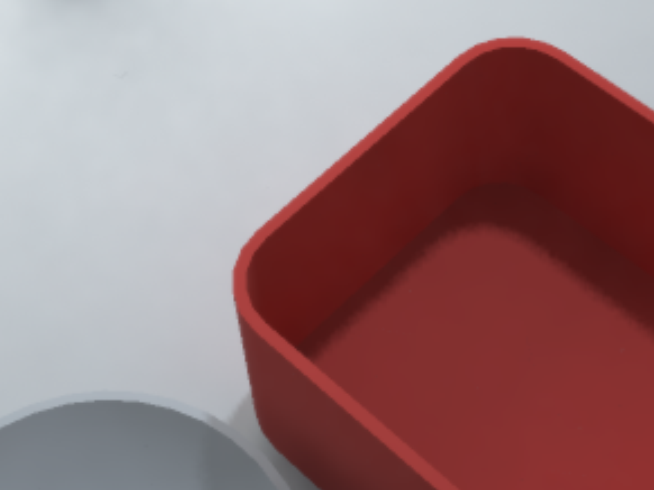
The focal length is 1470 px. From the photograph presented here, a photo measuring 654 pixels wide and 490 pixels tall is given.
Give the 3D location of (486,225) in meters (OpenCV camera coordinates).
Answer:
(0.052, -0.006, 0.483)

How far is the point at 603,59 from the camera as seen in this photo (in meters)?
0.52

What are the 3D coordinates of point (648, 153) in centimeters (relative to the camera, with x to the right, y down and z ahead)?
(9.3, -2.6, 42.7)

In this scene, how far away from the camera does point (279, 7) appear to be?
54.0 centimetres

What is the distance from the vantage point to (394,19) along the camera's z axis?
53.5 cm

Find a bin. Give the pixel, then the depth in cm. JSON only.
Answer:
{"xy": [558, 358], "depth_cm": 45.7}

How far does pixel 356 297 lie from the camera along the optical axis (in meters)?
0.47

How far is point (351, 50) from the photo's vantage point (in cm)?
52.8

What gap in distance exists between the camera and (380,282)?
0.47 m

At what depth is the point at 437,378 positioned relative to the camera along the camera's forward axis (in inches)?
17.90

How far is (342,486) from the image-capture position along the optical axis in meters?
0.42
